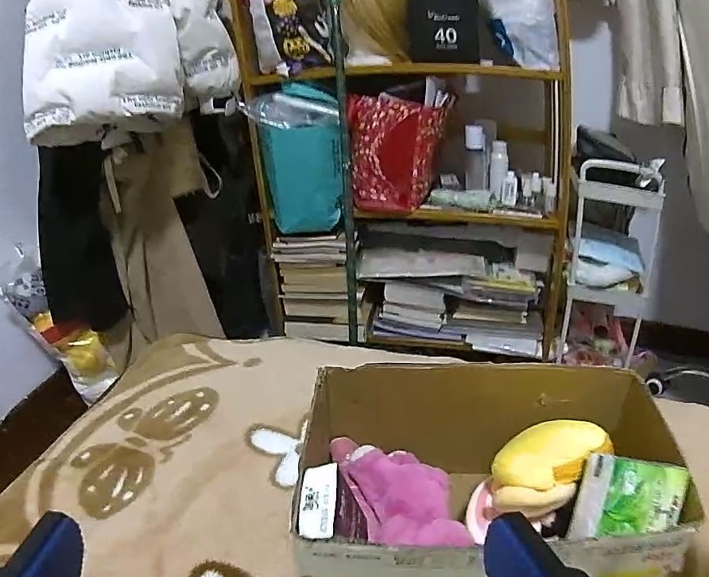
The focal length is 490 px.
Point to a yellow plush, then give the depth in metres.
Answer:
(550, 459), 0.265 metres

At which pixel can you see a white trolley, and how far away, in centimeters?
[614,256], 101.0 centimeters

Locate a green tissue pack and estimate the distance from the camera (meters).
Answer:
[633, 499], 0.221 meters

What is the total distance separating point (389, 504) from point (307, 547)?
0.273 ft

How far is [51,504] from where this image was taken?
1.197ft

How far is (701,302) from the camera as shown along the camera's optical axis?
1219 mm

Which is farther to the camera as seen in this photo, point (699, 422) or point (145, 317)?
point (145, 317)

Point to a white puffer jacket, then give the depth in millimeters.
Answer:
[117,41], 711 millimeters

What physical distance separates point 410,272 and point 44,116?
840 mm

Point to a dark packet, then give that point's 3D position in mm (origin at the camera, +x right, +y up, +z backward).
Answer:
(327, 511), at (-12, -112, -230)

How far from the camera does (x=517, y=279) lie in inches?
44.49

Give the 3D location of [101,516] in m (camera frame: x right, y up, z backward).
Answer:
(-0.222, -0.197, -0.357)

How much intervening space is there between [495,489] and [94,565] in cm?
30.2

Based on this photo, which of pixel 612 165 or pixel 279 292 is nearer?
pixel 612 165

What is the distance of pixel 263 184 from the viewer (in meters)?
1.113

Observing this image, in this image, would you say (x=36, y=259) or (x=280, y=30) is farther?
(x=36, y=259)

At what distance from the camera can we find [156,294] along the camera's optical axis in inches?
44.82

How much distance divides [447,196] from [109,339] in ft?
2.850

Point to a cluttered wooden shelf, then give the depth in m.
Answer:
[419,208], 1.086 m

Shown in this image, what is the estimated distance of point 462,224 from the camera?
1.124m

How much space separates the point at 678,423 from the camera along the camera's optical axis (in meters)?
0.442

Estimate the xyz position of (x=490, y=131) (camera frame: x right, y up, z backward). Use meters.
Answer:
(0.326, 0.378, -1.100)

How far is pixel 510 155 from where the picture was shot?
1.168 m
